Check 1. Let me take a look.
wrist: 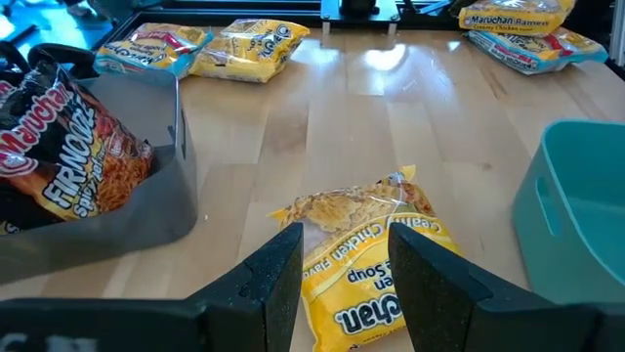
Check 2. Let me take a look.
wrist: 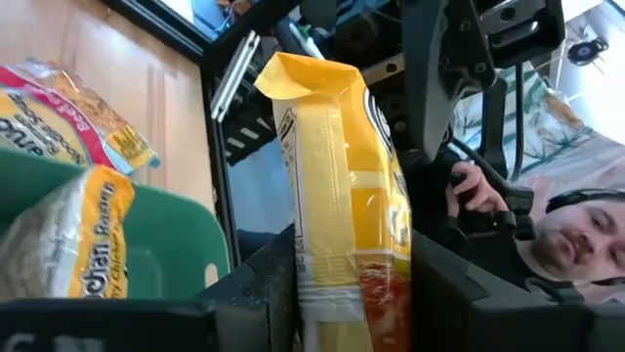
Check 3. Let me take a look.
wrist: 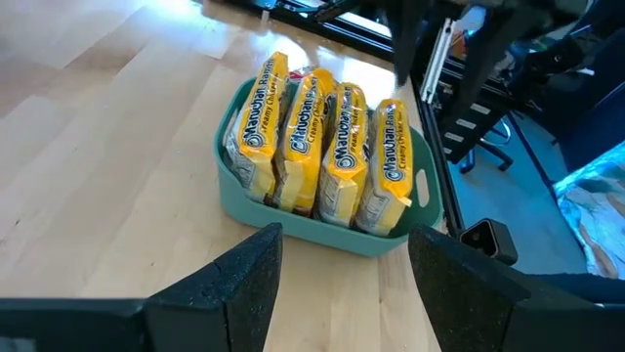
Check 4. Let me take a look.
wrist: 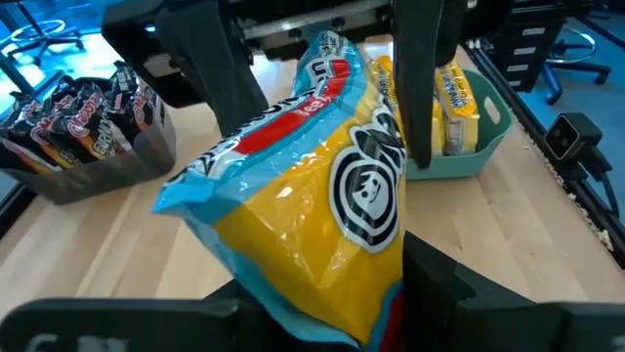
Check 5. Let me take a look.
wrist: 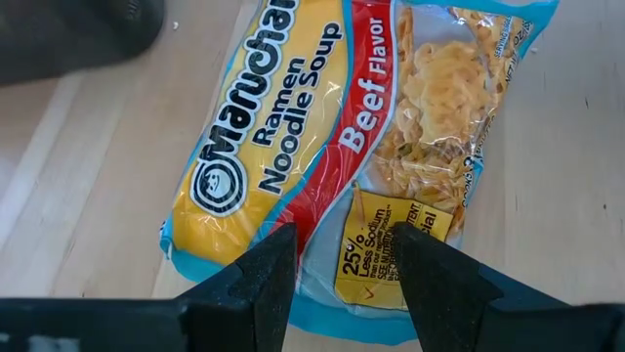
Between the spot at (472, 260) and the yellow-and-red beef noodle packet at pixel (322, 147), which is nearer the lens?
Comparing the yellow-and-red beef noodle packet at pixel (322, 147) and the spot at (472, 260), the smaller distance from the camera belongs to the spot at (472, 260).
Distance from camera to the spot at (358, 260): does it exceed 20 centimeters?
No
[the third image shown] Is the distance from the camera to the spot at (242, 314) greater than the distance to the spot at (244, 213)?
No
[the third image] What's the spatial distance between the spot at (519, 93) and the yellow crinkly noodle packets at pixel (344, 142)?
The spot at (519, 93) and the yellow crinkly noodle packets at pixel (344, 142) sit about 60.1 centimeters from each other.
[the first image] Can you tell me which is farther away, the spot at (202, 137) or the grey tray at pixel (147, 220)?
Between the spot at (202, 137) and the grey tray at pixel (147, 220), the one lying at greater depth is the spot at (202, 137).
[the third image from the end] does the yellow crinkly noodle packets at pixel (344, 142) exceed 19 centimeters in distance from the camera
Yes
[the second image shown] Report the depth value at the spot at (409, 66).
The distance between the lens and the spot at (409, 66) is 14.3 centimeters.
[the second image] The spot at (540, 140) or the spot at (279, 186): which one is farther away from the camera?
Comparing the spot at (279, 186) and the spot at (540, 140), the more distant object is the spot at (279, 186).
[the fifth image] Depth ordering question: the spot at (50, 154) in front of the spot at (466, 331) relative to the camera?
No
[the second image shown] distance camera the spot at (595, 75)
The spot at (595, 75) has a depth from the camera of 241.8 centimeters.
